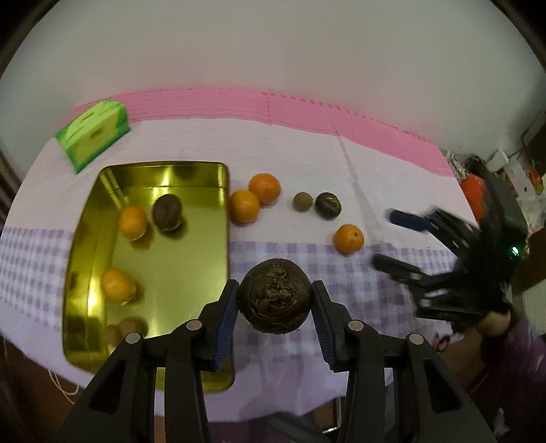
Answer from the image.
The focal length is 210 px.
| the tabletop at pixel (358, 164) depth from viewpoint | 366 mm. |
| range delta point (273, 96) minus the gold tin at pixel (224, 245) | 187 mm. |
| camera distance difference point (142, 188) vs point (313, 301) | 136 mm. |
